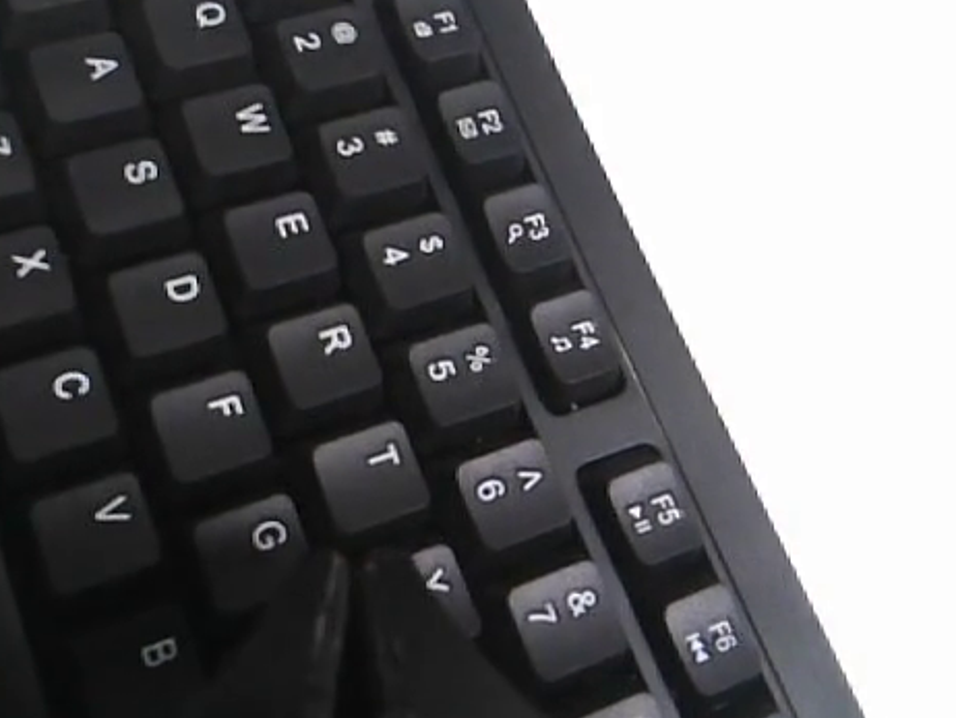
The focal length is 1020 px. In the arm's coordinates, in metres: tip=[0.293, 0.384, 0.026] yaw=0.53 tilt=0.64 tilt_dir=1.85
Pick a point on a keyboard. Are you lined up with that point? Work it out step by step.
Keyboard: pixel (174, 290)
Spot straight below the gripper: (326, 677)
Offset right in the image: about -0.023 m
Offset up in the image: about 0.053 m
Image right, in the arm's axes = (cos(yaw), sin(yaw)) = (cos(0.53), sin(0.53)) = (0.863, 0.506)
Image up, in the arm's axes = (-sin(yaw), cos(yaw)) = (-0.506, 0.863)
Move = offset right * image right + offset up * image up = -0.023 * (0.863, 0.506) + 0.053 * (-0.506, 0.863) = (-0.047, 0.034) m
Goal = tip + move = (0.293, 0.384) + (-0.047, 0.034) = (0.246, 0.418) m
Distance to move = sqrt((-0.047)^2 + 0.034^2) = 0.058 m
Lined up (within 0.02 m)? 0.058 >= 0.02, so no
